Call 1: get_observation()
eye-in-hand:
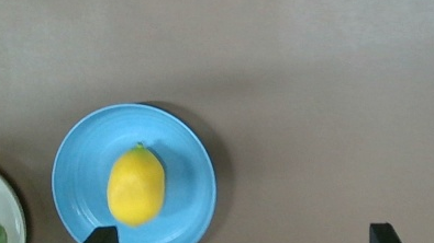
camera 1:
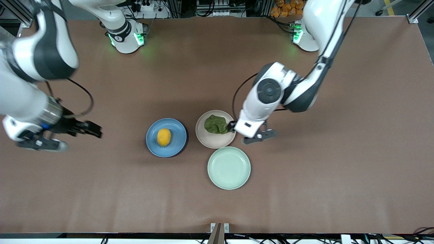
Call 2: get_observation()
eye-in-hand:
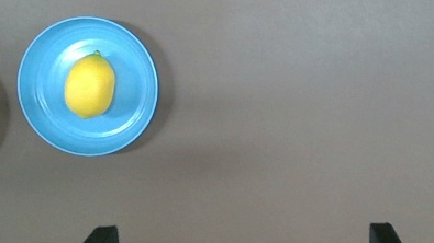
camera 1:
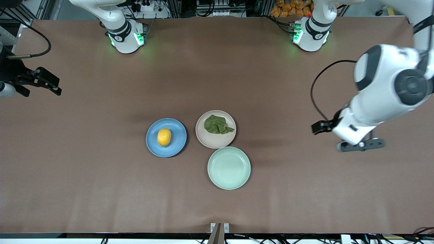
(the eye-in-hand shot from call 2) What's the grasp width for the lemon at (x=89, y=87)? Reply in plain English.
0.079 m or so.

